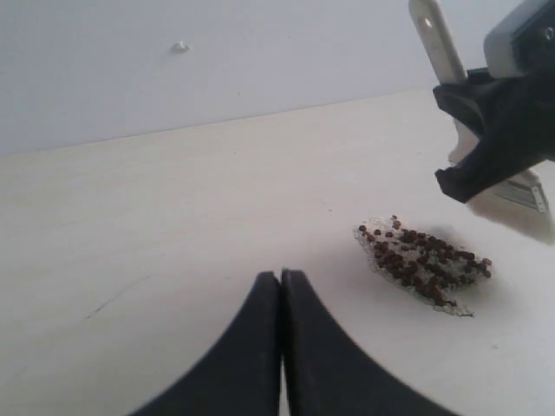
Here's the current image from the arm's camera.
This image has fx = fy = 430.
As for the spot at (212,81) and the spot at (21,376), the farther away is the spot at (212,81).
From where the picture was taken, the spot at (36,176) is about 58.1 centimeters away.
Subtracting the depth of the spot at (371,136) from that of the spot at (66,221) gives -18.4 centimeters.
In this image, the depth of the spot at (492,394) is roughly 29.2 centimeters.
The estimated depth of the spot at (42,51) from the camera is 59.5 centimeters.
